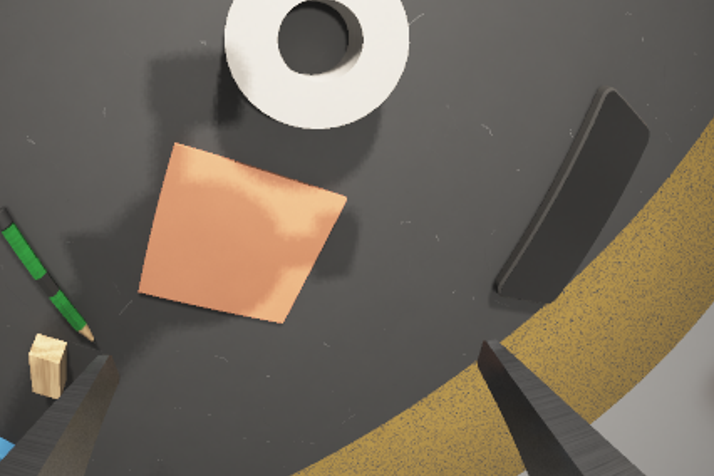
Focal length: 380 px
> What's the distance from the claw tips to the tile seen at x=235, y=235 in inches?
About 4 in.
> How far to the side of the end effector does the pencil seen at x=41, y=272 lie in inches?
My estimate is 5 in left.
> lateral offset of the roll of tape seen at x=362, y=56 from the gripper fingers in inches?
For the roll of tape seen at x=362, y=56: 1 in right.
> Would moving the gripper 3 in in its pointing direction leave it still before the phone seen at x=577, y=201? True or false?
True
